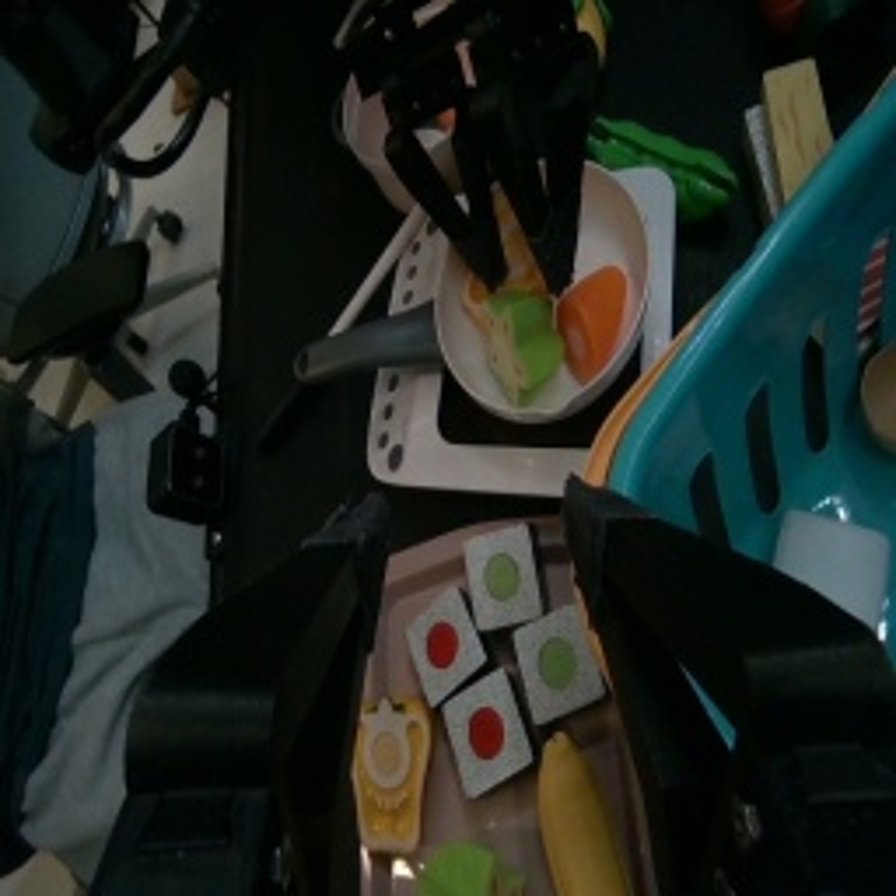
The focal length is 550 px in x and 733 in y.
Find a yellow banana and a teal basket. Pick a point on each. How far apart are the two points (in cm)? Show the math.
Yellow banana: pixel (575, 813), depth ≈ 24.2 cm
Teal basket: pixel (757, 418), depth ≈ 23.1 cm
Difference across the image ≈ 15.0 cm
Depth difference = 24.2 - 23.1 = 1.1 cm
Total distance = √(difference across the image² + depth difference²) = √(15.0² + 1.1²) = 15.0 cm
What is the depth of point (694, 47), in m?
0.379
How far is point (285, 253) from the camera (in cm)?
49.1
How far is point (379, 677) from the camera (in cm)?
32.6
